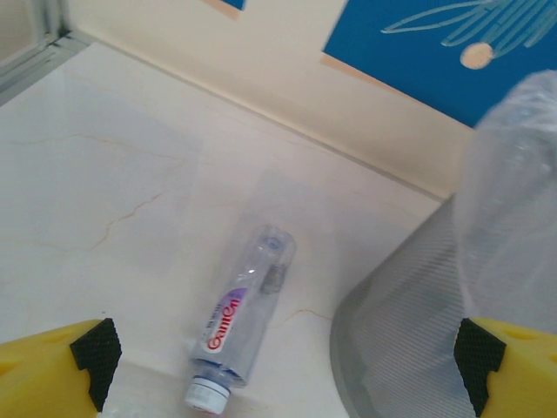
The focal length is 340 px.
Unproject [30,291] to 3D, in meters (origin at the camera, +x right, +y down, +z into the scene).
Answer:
(-0.215, 0.072, 0.294)

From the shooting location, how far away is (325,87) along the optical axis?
1.737 feet

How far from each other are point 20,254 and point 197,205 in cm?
17.9

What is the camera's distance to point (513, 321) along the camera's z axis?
16.9 centimetres

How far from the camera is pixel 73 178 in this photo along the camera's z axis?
37.2 cm

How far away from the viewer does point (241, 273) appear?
1.110ft

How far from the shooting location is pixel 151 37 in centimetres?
52.6

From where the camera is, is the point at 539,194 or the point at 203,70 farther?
the point at 203,70

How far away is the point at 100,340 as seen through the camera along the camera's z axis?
3.44 inches

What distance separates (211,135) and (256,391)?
0.335 m

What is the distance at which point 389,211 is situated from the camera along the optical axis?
0.539 meters

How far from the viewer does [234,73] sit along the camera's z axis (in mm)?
542

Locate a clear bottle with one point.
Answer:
[241, 322]

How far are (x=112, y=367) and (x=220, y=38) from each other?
51.0cm

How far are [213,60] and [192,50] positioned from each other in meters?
0.035

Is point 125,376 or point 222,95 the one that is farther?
point 222,95

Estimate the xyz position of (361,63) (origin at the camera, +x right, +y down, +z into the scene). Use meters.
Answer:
(0.119, -0.210, 0.492)

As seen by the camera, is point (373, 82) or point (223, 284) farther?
point (373, 82)
